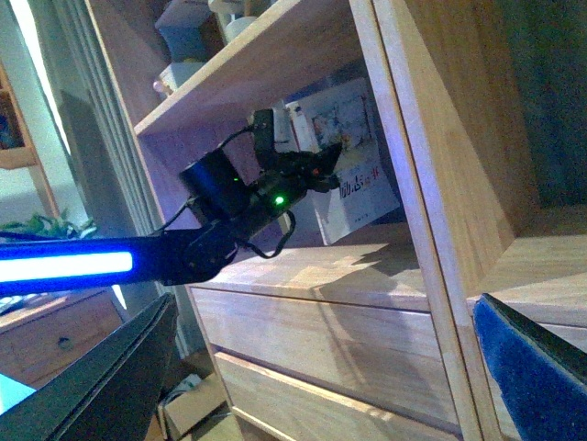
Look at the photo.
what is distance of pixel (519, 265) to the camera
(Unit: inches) 15 in
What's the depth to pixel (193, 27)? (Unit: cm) 81 cm
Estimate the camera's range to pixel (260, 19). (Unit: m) 0.41 m
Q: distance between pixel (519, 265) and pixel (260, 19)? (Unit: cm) 39 cm
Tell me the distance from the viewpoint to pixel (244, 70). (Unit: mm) 533 mm
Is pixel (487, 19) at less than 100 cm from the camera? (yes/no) Yes
